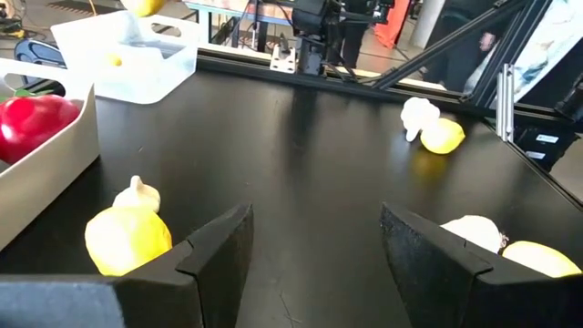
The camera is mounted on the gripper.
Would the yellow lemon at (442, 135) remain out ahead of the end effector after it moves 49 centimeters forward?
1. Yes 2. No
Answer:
2
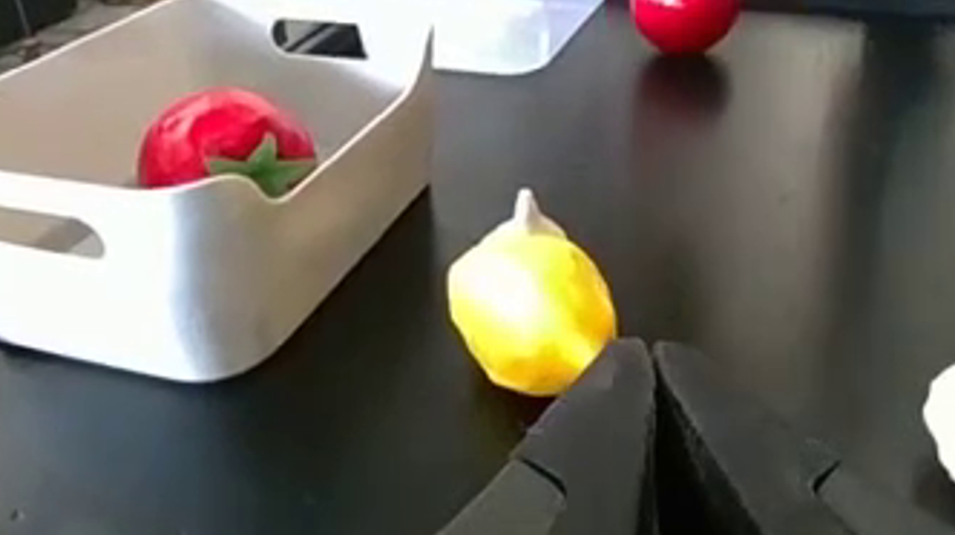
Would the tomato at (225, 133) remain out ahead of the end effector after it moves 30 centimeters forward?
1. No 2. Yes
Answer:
1
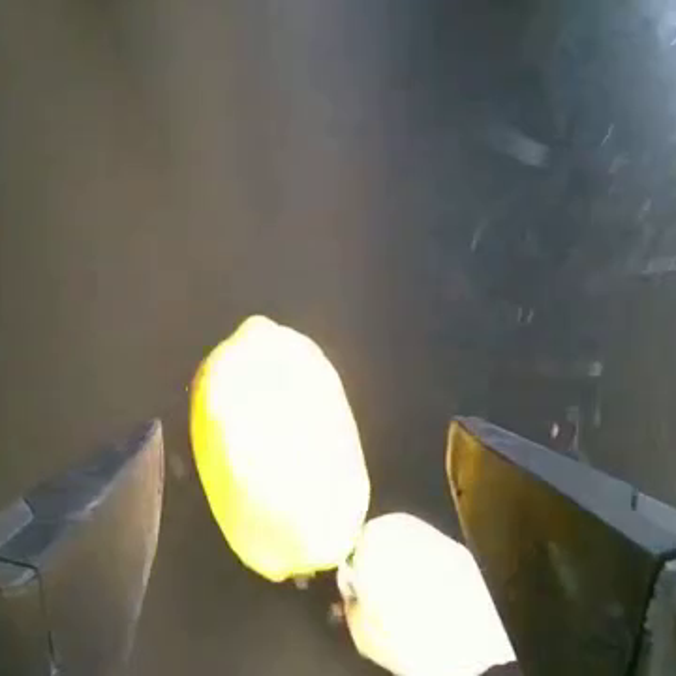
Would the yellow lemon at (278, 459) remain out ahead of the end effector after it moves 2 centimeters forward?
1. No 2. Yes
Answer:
2
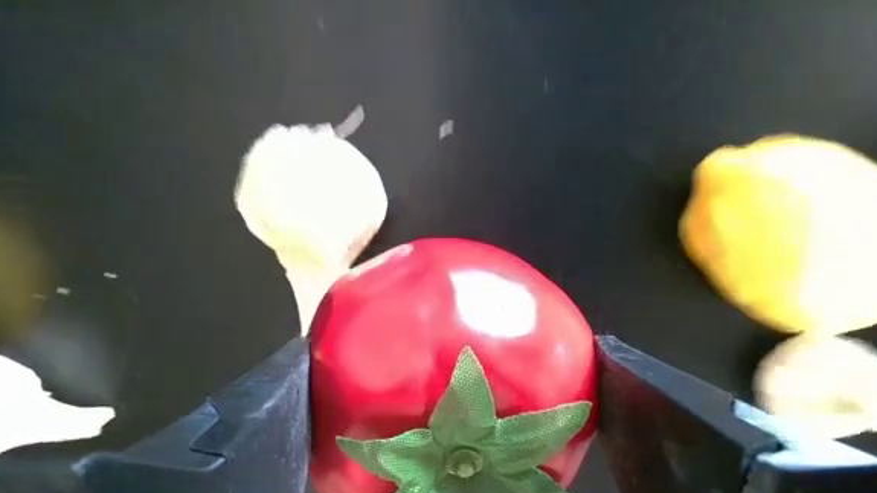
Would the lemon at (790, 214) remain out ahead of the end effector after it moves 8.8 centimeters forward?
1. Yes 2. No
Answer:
2
